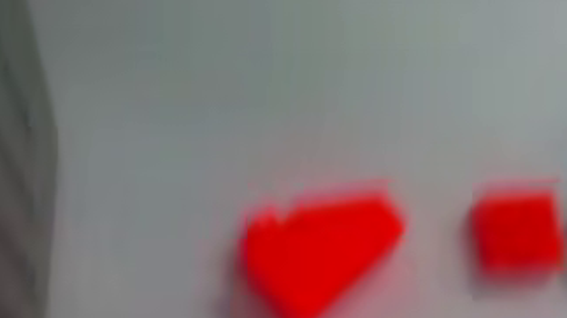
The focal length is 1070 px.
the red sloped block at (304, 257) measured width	0.8 inches
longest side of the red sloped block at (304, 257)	1.2 inches
